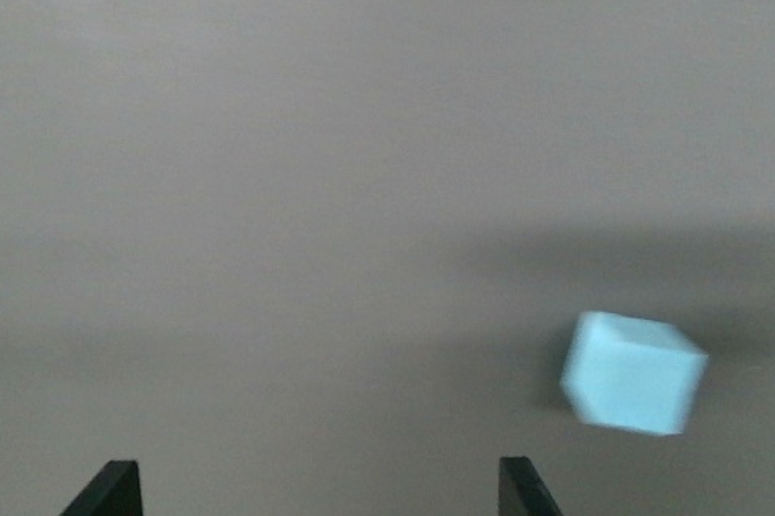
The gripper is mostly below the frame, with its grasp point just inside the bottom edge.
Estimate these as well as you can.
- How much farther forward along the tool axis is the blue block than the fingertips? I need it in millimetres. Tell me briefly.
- About 238 millimeters, forward only.
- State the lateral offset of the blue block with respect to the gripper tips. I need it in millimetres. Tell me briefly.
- From here, 189 millimeters right.
